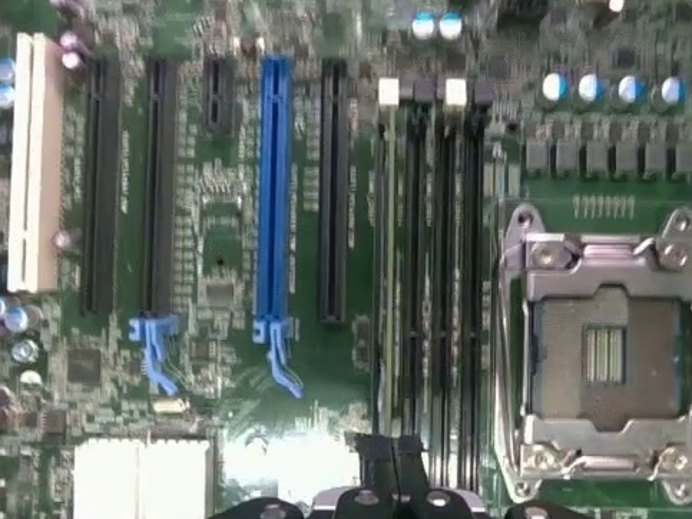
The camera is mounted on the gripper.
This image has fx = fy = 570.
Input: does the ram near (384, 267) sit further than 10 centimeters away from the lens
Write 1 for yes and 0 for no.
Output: 1
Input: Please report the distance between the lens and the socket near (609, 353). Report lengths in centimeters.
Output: Somewhere near 19.3 centimeters.
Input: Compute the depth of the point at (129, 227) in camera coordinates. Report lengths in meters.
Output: It's roughly 0.201 meters from the lens.
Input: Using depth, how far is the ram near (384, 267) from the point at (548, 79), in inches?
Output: Estimated: 3.4 inches.
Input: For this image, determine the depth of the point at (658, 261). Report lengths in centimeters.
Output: It's 19.1 centimeters away.
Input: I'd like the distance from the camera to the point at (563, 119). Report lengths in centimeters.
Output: It's roughly 19.6 centimeters from the lens.
